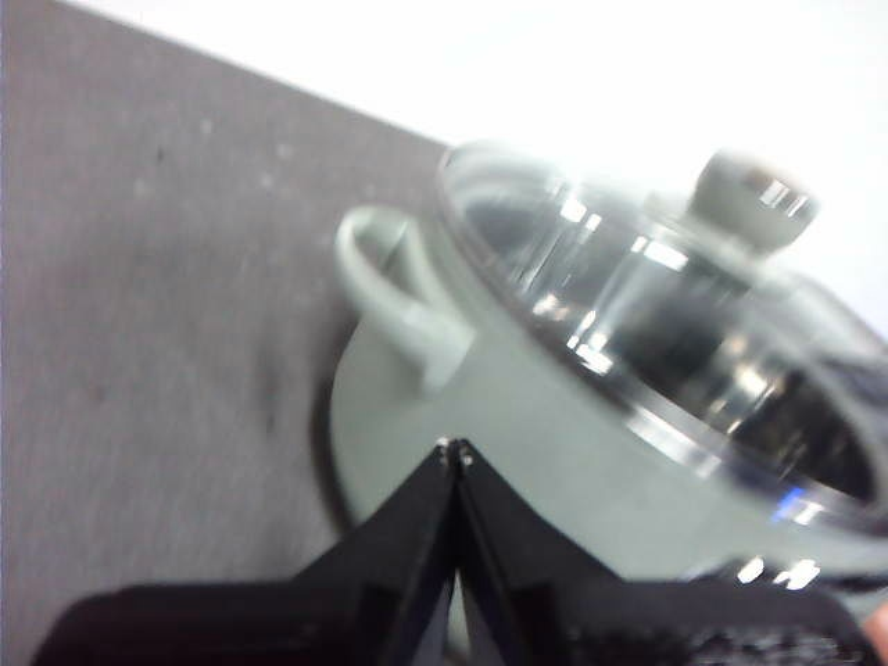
(1) gripper pushed 14 cm where it points... still short of the pot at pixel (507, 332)? (yes/no)
Solution: no
(2) Up or down from the gripper's aim in the wrist cam: how far to the pot in cm? Number only. Count down as positive.
Solution: -0.5
(3) Figure out whether the pot lies left or right of the hand.
Solution: right
